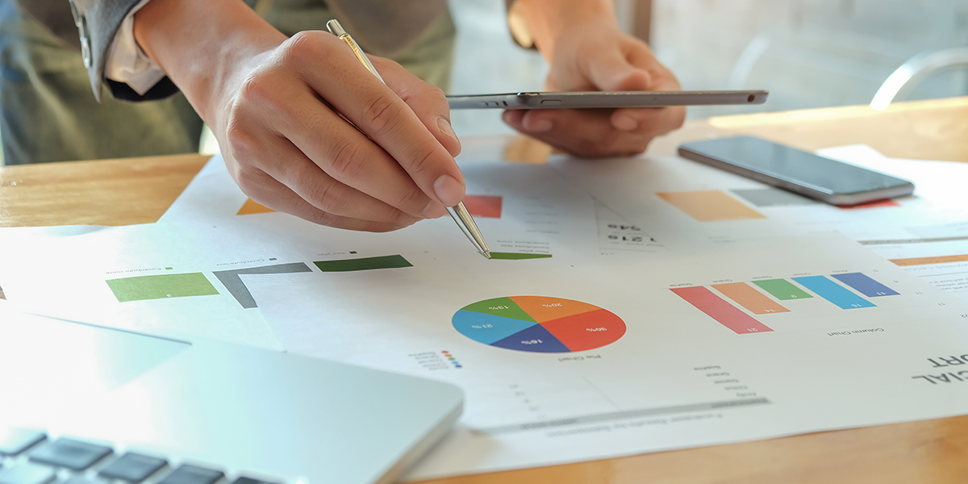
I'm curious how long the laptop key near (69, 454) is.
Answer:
0.7 inches
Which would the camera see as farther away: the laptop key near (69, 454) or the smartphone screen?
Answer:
The smartphone screen
